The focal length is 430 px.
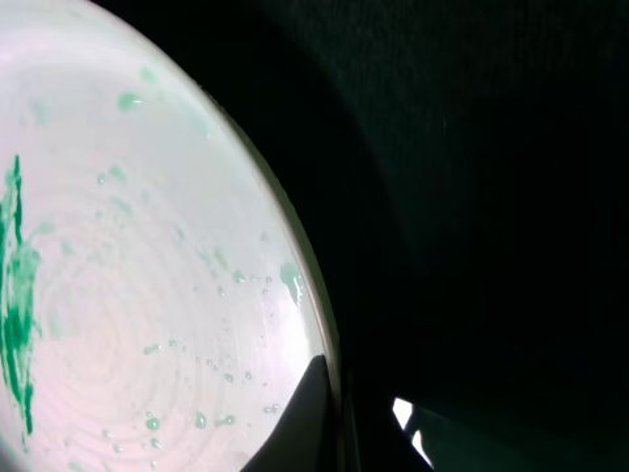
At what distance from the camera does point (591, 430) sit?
8.6 cm

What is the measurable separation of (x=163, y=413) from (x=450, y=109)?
0.385 ft

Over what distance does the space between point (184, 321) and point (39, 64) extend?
0.271 feet

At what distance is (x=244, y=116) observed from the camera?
10.1 centimetres

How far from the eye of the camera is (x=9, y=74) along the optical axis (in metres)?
0.126

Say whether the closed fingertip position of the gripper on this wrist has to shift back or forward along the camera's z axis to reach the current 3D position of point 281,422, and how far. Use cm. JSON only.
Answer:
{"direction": "back", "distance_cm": 2.8}

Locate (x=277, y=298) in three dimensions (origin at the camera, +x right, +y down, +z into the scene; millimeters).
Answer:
(-9, 15, 106)

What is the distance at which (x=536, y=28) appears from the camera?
0.075 metres

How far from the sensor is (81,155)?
0.122m

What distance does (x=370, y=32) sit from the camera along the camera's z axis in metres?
0.087

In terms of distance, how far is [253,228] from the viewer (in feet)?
0.339

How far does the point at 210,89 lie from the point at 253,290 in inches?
1.98

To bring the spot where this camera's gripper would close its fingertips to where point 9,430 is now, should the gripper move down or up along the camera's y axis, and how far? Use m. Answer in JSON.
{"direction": "down", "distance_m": 0.037}

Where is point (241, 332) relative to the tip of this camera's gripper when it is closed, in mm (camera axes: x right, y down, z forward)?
(-23, -9, 19)

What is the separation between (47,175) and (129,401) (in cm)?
7.4

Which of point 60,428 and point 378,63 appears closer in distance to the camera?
point 378,63

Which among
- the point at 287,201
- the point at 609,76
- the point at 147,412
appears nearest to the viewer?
the point at 609,76

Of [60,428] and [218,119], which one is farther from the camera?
[60,428]

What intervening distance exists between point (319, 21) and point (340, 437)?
0.276 ft

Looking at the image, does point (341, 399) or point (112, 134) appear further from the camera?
point (112, 134)

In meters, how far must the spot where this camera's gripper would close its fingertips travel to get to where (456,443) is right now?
0.032

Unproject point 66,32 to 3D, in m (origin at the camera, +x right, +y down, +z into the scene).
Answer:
(-0.065, -0.054, 0.113)

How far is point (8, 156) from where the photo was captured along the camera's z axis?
5.28 inches

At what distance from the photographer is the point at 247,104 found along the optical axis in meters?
0.100

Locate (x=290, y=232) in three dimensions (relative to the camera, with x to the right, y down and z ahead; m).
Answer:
(-0.006, -0.001, 0.099)

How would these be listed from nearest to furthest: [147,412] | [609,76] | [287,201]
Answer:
[609,76]
[287,201]
[147,412]

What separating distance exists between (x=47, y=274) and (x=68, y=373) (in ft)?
0.110
